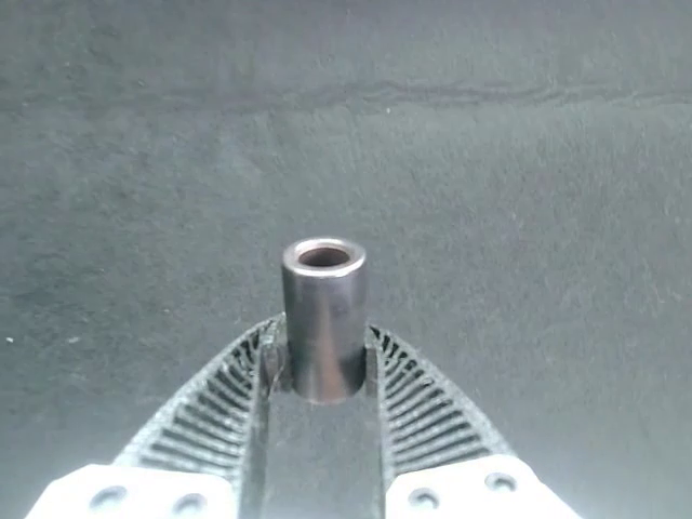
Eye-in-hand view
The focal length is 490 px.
Q: depth of pixel (x=448, y=410)
A. 145 mm
B. 95 mm
A: B. 95 mm
Q: Distance of pixel (x=563, y=167) from the lens?
A. 145 mm
B. 317 mm
A: B. 317 mm
Q: What's the spatial distance between pixel (x=175, y=491) and pixel (x=448, y=410)?
A. 83 mm
B. 50 mm
A: B. 50 mm
Q: i need the depth for pixel (x=135, y=94)
A. 743 mm
B. 238 mm
C. 421 mm
A: B. 238 mm
Q: How far off is pixel (x=63, y=263) from whoever took this picture?
A. 208 mm
B. 141 mm
A: A. 208 mm
Q: If I'm looking through this camera, how far away is pixel (x=175, y=491)?
A. 73 mm
B. 49 mm
A: A. 73 mm
Q: What's the distance to pixel (x=165, y=268) from the camera position?
A. 220 mm
B. 320 mm
A: A. 220 mm
